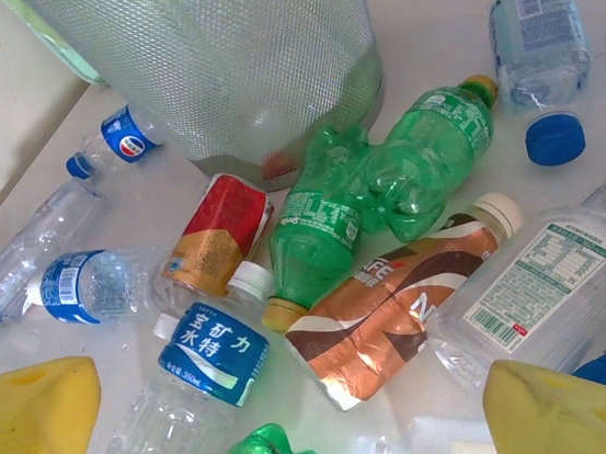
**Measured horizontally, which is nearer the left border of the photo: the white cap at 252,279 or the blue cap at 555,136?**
the white cap

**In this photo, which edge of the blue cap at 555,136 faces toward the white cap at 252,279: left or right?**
left

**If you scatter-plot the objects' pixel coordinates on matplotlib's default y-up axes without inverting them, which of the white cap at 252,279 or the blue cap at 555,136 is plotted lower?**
the blue cap

